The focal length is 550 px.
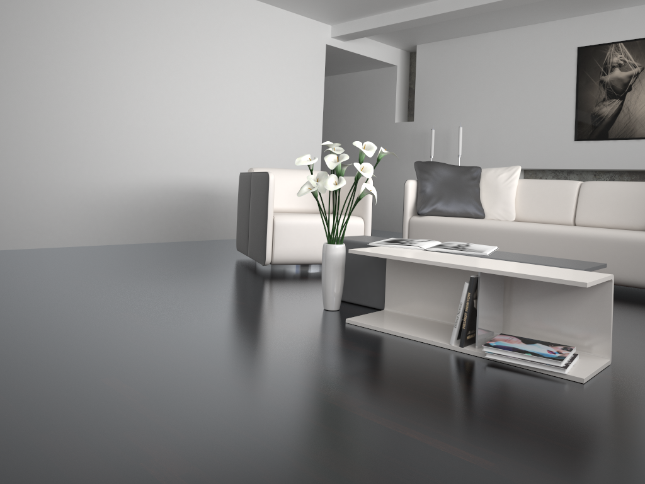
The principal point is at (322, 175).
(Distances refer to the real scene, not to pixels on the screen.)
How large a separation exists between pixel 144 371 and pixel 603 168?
530 centimetres

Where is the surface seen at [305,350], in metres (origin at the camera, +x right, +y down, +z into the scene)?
(-0.06, 0.62, 1.96)

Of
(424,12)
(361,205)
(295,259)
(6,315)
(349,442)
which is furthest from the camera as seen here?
(424,12)

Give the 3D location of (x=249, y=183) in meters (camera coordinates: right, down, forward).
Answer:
(-0.53, 0.06, 4.02)

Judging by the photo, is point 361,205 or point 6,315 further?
point 361,205

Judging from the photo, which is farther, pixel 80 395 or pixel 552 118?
pixel 552 118

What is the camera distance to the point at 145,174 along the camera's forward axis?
16.3 ft

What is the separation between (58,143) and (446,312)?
11.3 feet

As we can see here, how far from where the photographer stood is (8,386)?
152 centimetres

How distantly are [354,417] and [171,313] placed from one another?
125 centimetres

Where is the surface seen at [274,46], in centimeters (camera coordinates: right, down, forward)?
(-52, -139, 602)

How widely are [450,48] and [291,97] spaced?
2.24 metres

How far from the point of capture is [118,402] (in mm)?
1440

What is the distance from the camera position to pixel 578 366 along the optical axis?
1852mm

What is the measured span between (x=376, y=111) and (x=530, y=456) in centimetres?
675

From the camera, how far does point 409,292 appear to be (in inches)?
98.6

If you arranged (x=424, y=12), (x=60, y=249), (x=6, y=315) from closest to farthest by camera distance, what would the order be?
1. (x=6, y=315)
2. (x=60, y=249)
3. (x=424, y=12)

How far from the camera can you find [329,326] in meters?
2.30

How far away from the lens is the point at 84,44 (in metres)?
4.56

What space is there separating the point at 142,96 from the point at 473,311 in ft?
12.5

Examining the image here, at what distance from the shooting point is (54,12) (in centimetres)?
439

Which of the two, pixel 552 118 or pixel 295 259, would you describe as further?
pixel 552 118

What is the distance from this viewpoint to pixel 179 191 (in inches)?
205
